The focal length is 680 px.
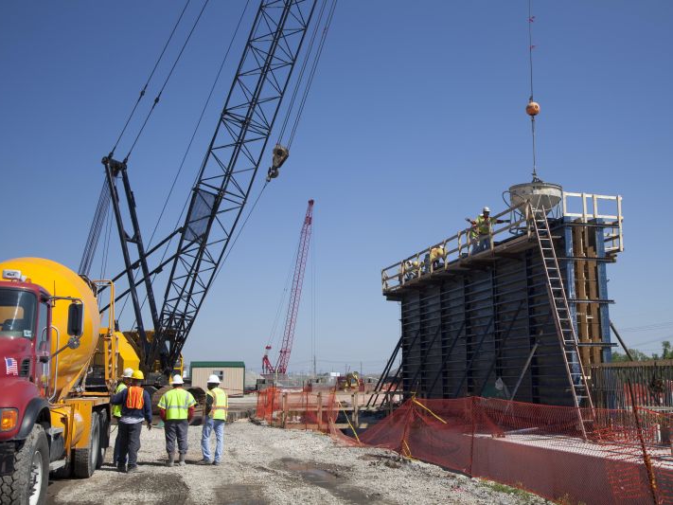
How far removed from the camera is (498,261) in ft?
64.8

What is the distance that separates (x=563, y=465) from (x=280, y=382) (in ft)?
228

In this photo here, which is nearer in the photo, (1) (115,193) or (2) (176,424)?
(2) (176,424)

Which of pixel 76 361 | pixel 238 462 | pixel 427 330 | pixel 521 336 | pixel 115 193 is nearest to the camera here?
pixel 76 361

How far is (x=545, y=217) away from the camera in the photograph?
17.3 m

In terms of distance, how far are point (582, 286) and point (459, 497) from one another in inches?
322

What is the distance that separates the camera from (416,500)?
10.2 m

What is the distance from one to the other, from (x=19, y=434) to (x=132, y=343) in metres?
26.1

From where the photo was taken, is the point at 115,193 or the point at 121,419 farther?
the point at 115,193

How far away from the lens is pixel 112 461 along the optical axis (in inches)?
579

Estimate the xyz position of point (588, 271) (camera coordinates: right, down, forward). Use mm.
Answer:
(6422, 484, 17224)

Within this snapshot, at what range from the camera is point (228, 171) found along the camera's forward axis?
3097 centimetres

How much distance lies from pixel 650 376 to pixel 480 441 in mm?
3792

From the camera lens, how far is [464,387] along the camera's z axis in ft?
69.4

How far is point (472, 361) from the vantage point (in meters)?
20.4

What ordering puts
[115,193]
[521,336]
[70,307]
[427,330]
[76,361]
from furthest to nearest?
1. [115,193]
2. [427,330]
3. [521,336]
4. [76,361]
5. [70,307]

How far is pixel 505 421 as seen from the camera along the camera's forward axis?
15148mm

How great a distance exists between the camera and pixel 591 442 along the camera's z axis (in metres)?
11.8

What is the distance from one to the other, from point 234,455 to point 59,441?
628cm

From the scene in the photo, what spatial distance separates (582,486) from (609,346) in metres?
6.43

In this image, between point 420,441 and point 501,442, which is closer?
point 501,442

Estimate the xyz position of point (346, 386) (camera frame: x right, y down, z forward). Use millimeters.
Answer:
(824, 10454, 53307)

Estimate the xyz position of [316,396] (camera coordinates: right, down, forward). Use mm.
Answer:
(-747, 5440, 25756)
